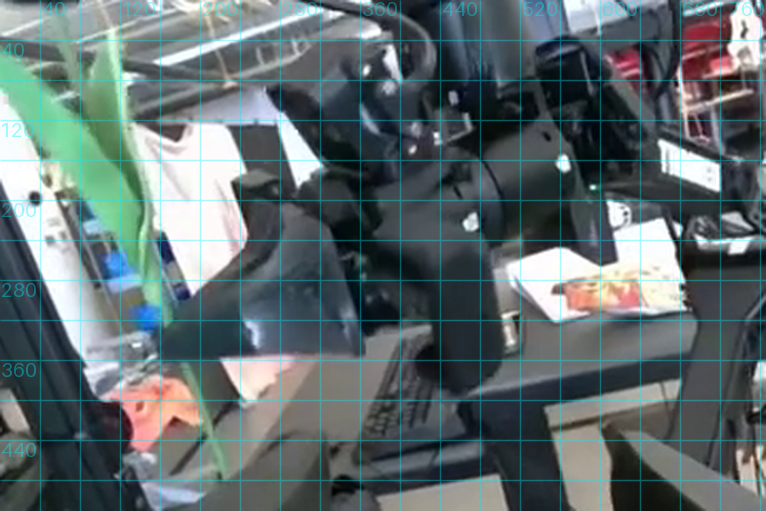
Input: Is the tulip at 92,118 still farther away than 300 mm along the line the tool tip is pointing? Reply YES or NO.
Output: NO.
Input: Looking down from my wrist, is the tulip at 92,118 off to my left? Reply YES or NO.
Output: YES.
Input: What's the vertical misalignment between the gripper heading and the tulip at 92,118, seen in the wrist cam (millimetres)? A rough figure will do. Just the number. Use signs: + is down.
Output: -48
